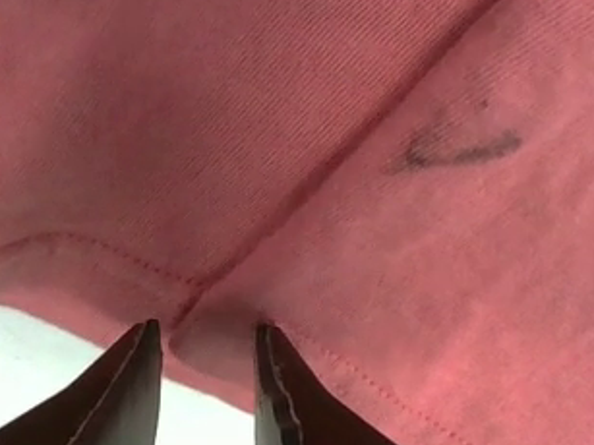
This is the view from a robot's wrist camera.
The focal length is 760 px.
1. Distance of the spot at pixel <144, 370> from camera < 200mm?
Yes.
2. How far does the rose-red hem at <213, 318> lie from the point of view of this shot (mm)?
Approx. 149mm.
3. How far off is the spot at pixel <548, 296> from whoever took this picture (mm)?
Approx. 143mm.
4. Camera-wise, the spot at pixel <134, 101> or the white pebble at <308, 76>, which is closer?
I'd need a view that shows the white pebble, and this one doesn't.
